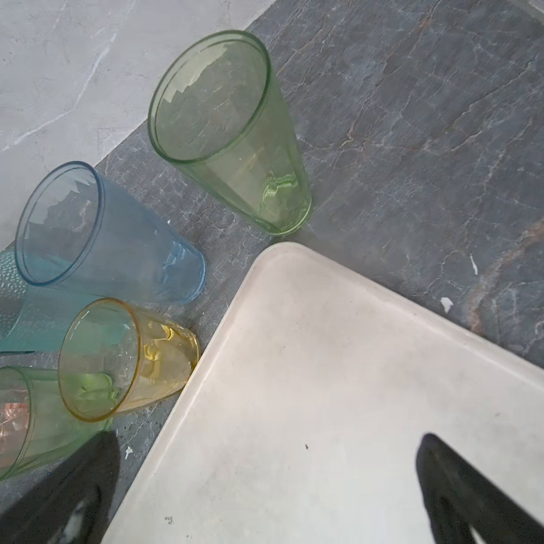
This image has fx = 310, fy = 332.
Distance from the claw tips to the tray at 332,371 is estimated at 161 mm.
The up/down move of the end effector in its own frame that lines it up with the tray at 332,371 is 88 mm down.
